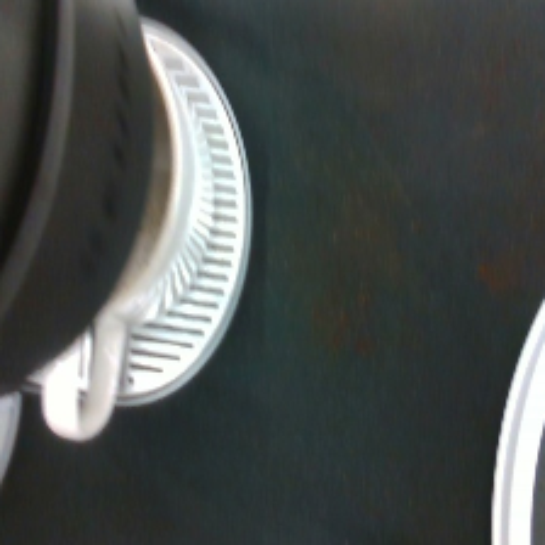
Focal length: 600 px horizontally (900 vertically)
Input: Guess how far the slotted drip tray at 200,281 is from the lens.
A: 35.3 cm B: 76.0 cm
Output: A
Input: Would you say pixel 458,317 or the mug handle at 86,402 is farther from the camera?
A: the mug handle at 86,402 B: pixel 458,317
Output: B
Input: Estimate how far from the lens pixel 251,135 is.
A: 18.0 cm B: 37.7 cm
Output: B
